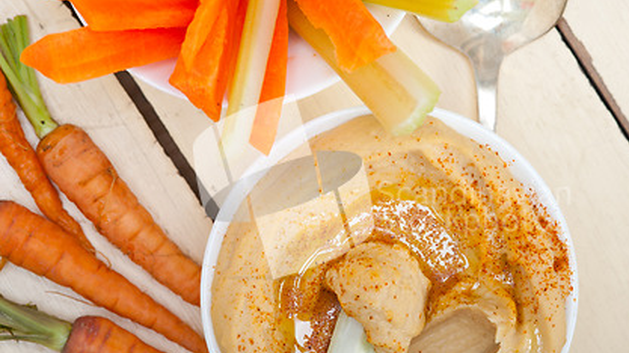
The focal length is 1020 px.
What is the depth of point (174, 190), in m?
0.373
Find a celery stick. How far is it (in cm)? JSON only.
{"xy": [379, 80], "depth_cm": 32.0}
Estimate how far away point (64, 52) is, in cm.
30.9
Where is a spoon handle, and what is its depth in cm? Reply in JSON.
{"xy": [487, 103], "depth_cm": 36.8}
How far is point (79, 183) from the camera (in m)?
0.367
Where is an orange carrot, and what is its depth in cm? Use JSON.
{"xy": [115, 208], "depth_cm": 36.7}
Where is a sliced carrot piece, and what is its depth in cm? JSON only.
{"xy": [214, 56], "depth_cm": 30.6}
